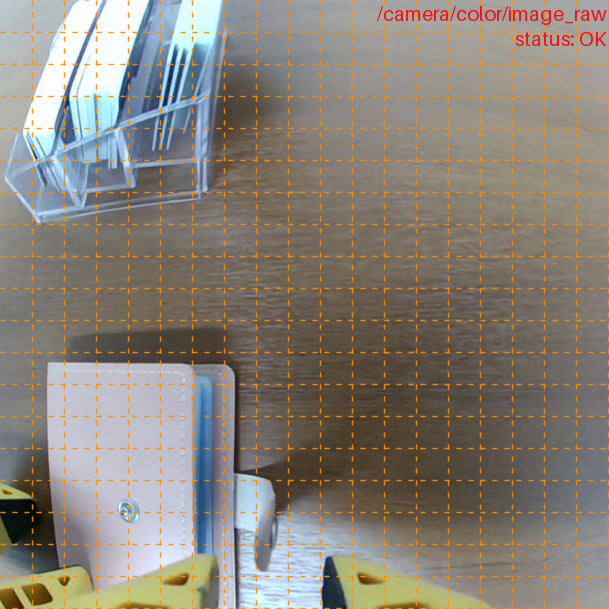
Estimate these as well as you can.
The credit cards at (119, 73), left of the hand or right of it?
Left
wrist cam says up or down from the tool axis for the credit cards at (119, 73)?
Up
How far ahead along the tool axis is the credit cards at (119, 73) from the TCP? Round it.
~9 centimeters
